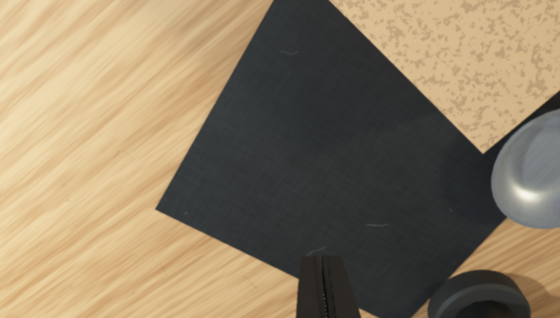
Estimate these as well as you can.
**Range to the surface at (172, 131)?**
36.1 centimeters

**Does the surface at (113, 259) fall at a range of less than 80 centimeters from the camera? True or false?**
True

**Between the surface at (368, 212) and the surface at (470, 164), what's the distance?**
9.2 centimeters

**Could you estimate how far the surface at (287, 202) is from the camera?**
38.4 centimeters

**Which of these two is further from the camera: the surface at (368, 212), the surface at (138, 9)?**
The surface at (368, 212)

